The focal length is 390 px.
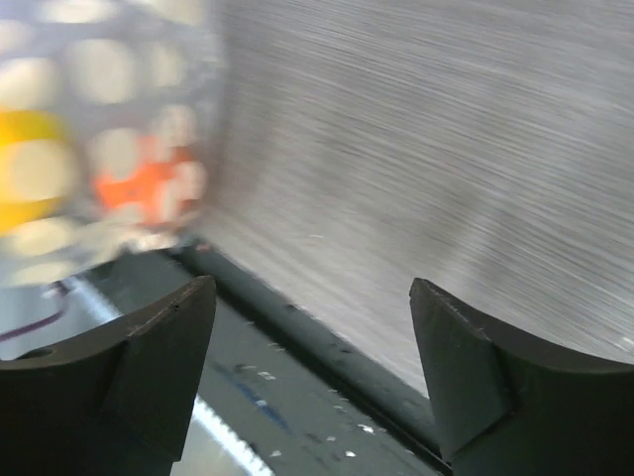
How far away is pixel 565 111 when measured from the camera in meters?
0.20

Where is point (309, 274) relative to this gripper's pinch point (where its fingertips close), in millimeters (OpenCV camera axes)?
(-4, 10, 147)

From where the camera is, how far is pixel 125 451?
0.08 m

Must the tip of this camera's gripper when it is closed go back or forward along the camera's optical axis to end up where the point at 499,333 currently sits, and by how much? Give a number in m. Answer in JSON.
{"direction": "back", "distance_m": 0.062}

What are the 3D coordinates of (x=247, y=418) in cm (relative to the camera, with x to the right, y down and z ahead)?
(-6.4, 16.2, 34.4)

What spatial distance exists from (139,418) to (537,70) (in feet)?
0.78

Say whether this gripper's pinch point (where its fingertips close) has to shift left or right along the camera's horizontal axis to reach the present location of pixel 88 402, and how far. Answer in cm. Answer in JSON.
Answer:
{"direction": "left", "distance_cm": 3.7}

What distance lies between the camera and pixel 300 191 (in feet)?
0.96

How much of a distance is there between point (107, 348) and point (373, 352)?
22.4 centimetres

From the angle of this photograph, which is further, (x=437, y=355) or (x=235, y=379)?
(x=235, y=379)

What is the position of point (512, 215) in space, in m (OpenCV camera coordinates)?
(0.110, -0.012, 0.219)

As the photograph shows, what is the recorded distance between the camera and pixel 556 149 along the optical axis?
205mm

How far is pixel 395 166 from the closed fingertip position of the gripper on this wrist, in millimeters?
132

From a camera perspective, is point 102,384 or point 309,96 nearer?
point 102,384

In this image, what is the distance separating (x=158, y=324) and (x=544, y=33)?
231mm

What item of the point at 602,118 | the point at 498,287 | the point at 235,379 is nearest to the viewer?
the point at 602,118

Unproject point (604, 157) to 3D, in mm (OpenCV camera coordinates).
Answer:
(145, -41, 194)

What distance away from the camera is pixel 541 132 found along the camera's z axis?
0.682 feet

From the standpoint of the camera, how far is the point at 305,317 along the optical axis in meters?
0.32

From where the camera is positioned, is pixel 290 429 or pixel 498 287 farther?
pixel 290 429

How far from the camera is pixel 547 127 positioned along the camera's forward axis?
0.676ft

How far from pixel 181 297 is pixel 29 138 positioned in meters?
0.14

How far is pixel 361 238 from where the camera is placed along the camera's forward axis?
10.68 inches

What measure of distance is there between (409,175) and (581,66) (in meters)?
0.10

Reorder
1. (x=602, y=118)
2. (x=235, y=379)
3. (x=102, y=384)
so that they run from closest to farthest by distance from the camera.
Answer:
(x=102, y=384) → (x=602, y=118) → (x=235, y=379)

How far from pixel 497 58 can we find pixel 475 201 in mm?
81

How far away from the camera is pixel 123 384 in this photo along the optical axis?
0.08 m
